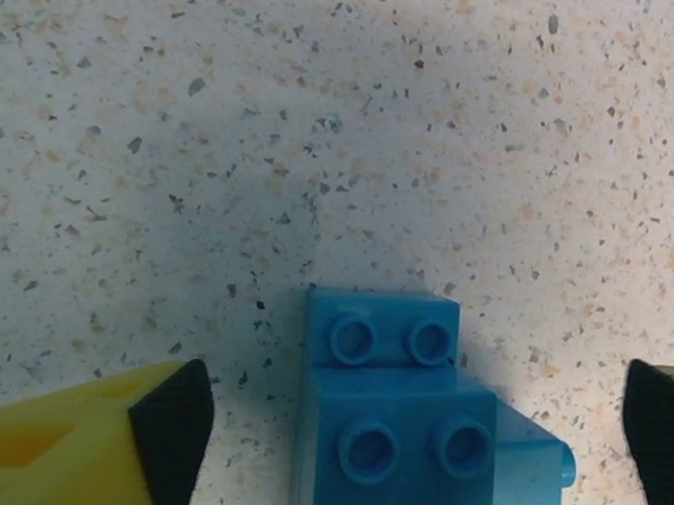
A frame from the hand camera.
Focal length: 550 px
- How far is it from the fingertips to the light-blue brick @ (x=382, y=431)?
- 1.1cm
